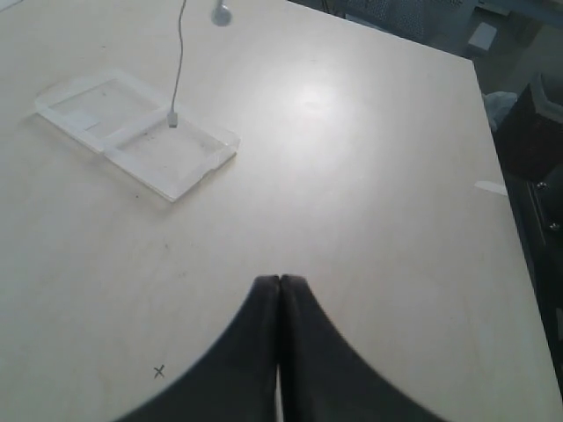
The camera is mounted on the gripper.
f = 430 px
Tell me how far into the scene the point at [115, 317] sits, measured from the camera. No need to be exact. Don't use digits. -> Thirty-two centimetres.
Tell me the distance between the camera and the point at [400, 301]. No need to be exact. Don't use digits. -> Thirty-eight centimetres.
is the camera less than 50 centimetres away from the point at [421, 401] -> Yes.
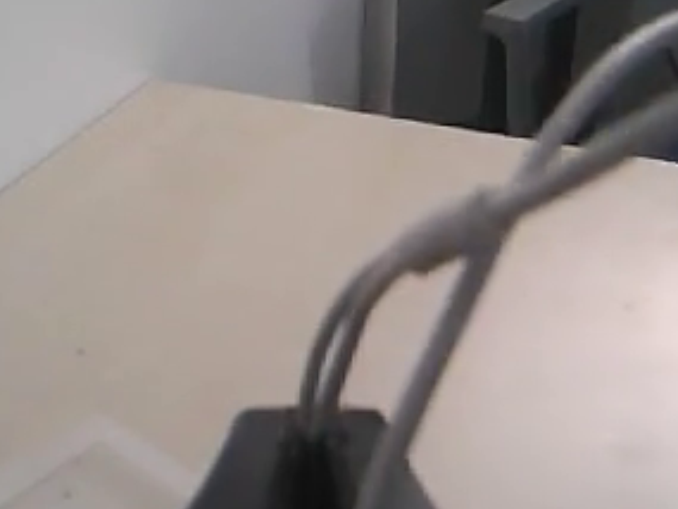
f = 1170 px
Tell me how far into the scene the point at [127, 467] sits, measured from the camera. No need to be exact. Don't use digits. -> Fifty-four centimetres.
Tell me the distance between the camera and the point at [84, 165]. No need to be exact. Don't use digits. -> Eighty centimetres.
is the camera less than 80 centimetres away from the point at [655, 1] -> No.
